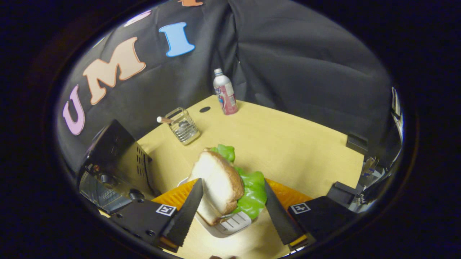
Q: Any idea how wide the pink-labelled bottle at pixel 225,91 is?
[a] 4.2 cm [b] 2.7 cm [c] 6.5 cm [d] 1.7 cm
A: c
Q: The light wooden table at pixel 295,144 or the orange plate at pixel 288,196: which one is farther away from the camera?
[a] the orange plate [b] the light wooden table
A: b
